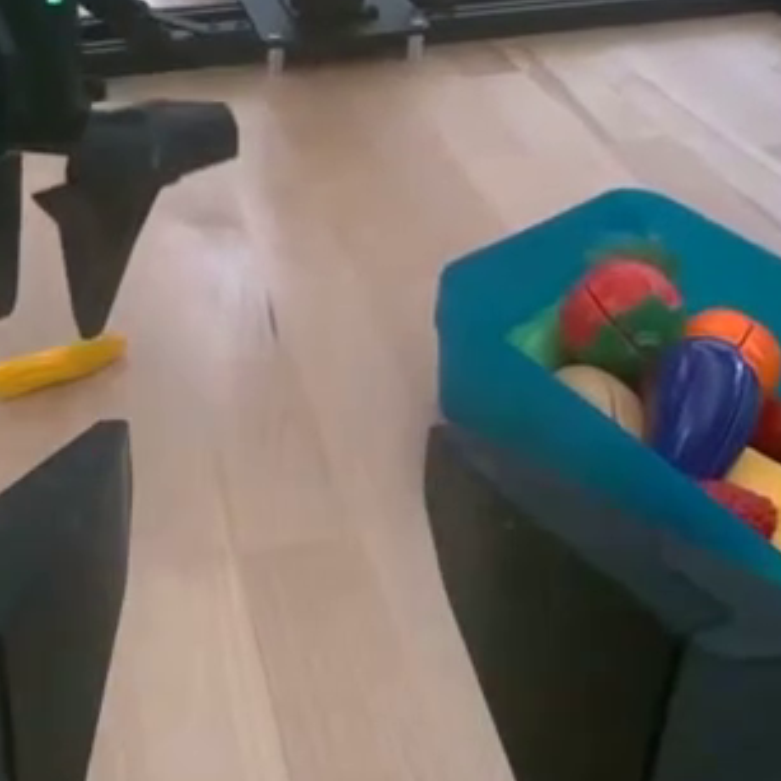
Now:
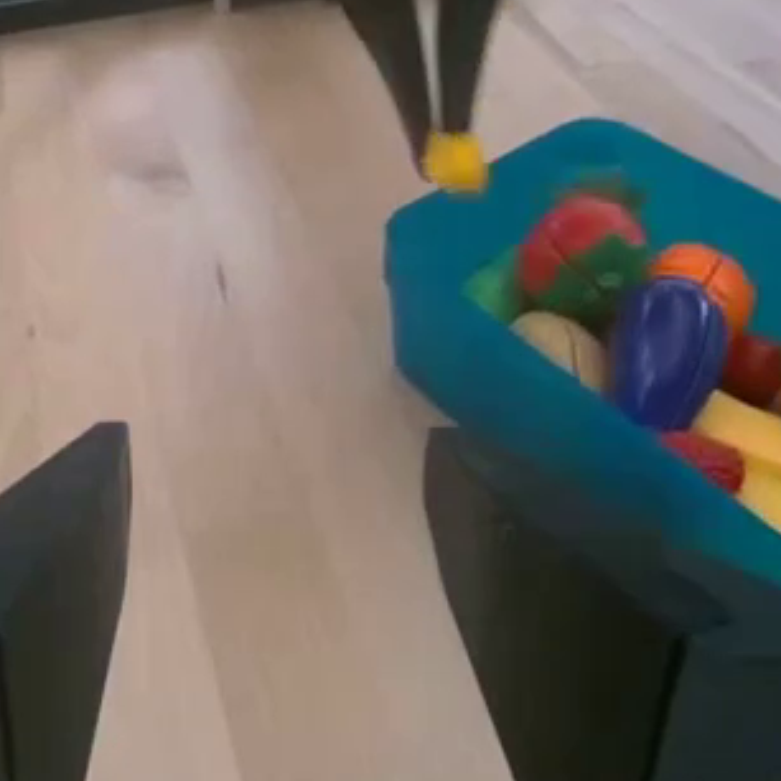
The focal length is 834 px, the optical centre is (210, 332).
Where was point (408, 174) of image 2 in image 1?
[453, 232]
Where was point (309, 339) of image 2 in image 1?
[356, 380]
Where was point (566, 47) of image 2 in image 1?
[601, 121]
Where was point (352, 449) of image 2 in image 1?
[397, 484]
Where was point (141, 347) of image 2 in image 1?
[197, 379]
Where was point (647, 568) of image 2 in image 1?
on the gripper
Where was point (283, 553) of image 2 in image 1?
[332, 578]
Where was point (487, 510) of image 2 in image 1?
on the gripper
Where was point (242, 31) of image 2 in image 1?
[294, 92]
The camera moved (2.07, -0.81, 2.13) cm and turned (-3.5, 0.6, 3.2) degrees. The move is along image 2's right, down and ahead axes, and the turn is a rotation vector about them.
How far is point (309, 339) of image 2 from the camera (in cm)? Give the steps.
Same point in image 1: (356, 380)
Lens distortion: small
Corrected for the turn = (356, 380) rotated by (3.5, -0.6, -3.2) degrees = (348, 321)
Shift in x = 348 - 309 = 39 px
Pixels from centre = 348 - 210 = 138 px
Depth = (focal length · move right - pixels from centre · move ahead) / shift = (834 · 2.07 - 138 · 2.13) / 39 = (1726.38 - 293.94) / 39 = 1432.44 / 39 = 36.7 cm
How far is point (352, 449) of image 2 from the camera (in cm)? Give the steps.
Same point in image 1: (397, 484)
Lens distortion: small
Corrected for the turn = (397, 484) rotated by (3.5, -0.6, -3.2) degrees = (393, 421)
Shift in x = 393 - 352 = 41 px
Pixels from centre = 393 - 210 = 183 px
Depth = (focal length · move right - pixels from centre · move ahead) / shift = (834 · 2.07 - 183 · 2.13) / 41 = (1726.38 - 389.79) / 41 = 1336.59 / 41 = 32.6 cm
